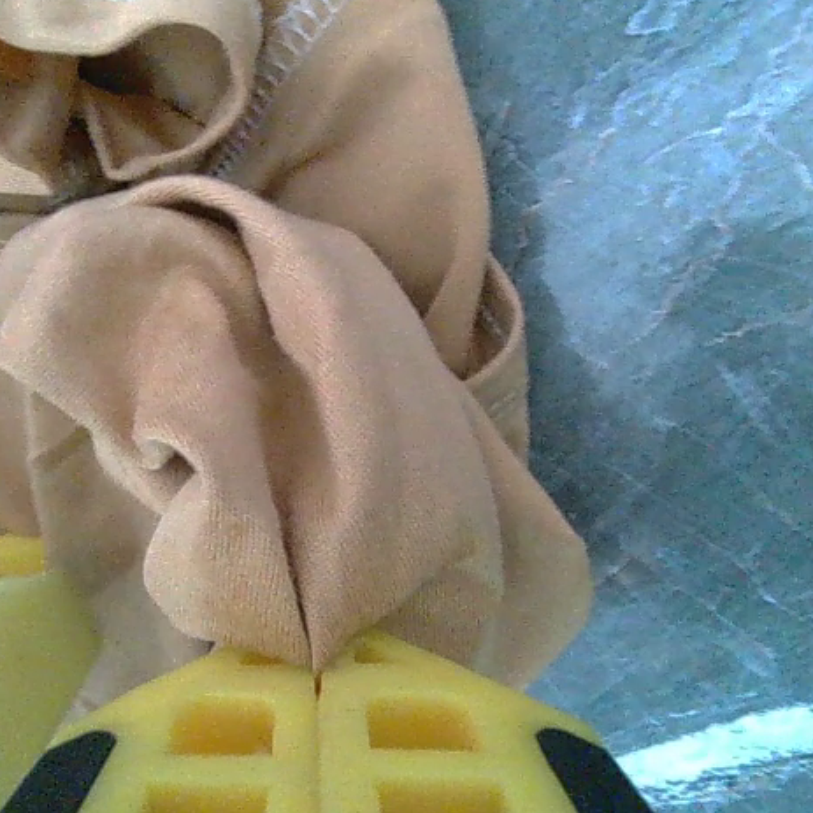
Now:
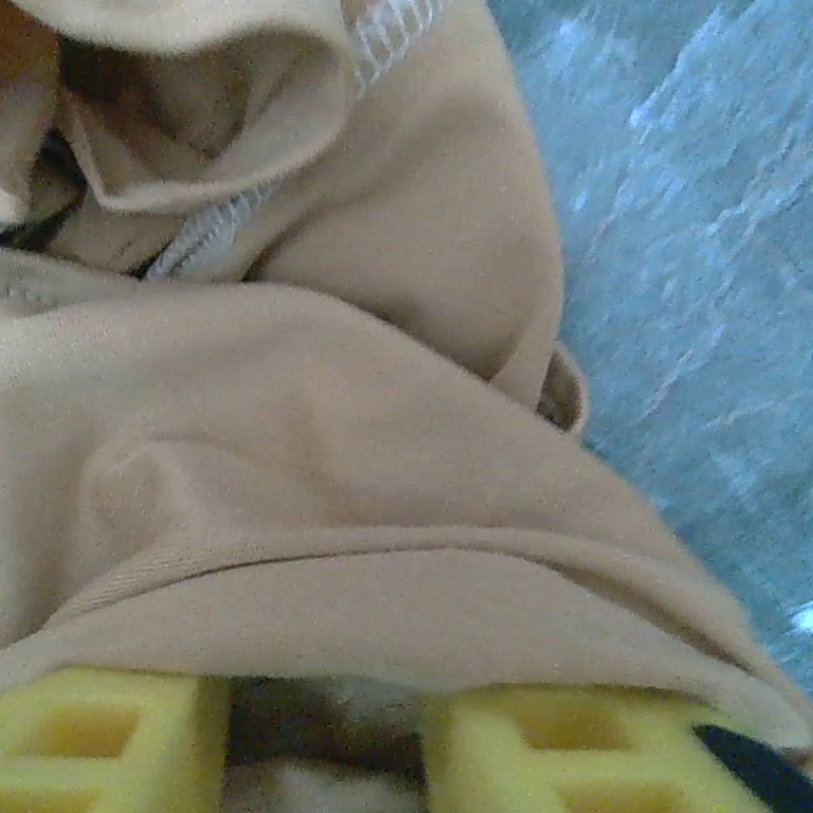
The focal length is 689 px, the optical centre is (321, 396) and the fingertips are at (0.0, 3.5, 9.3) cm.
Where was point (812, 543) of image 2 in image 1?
out of view
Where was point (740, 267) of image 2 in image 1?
[748, 171]
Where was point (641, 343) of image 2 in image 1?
[642, 257]
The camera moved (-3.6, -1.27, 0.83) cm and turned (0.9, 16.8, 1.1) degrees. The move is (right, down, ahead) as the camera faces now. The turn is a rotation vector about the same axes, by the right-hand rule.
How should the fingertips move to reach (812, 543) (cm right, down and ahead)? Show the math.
Same point in image 1: out of view, so can't triangulate
Depth by eye ~ 11.2 cm
Right of the camera = (x - centre x) * depth / focal length = (812 - 321) * 11.2 / 689 = 8.0 cm
Down from the camera = (y - centre y) * depth / focal length = (543 - 396) * 11.2 / 689 = 2.4 cm
Offset = (right, down, depth) - fingertips = (8.0, 2.4, 11.2) - (0.0, 3.5, 9.3) = (8.0, -1.1, 1.9) cm
Between the fingers? no
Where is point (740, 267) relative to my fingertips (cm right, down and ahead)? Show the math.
Same point in image 1: (748, 171)
Lens distortion: small
Without the rotation = (748, 171) rotated by (-0.9, -16.8, -1.1) degrees = (501, 204)
Shift in x = 501 - 740 = -239 px
Pixels from centre = 501 - 321 = 180 px
Depth = (focal length * move right - pixels from centre * move ahead) / shift = (689 * (-3.6) - 180 * 0.83) / (-239) = (-2480.4 - 149.4) / (-239) = -2629.8 / (-239) = 11.0 cm
Right of the camera = (x - centre x) * depth / focal length = (740 - 321) * 11.0 / 689 = 6.7 cm
Down from the camera = (y - centre y) * depth / focal length = (267 - 396) * 11.0 / 689 = -2.1 cm
Offset = (right, down, depth) - fingertips = (6.7, -2.1, 11.0) - (0.0, 3.5, 9.3) = (6.7, -5.6, 1.7) cm
Between the fingers? no
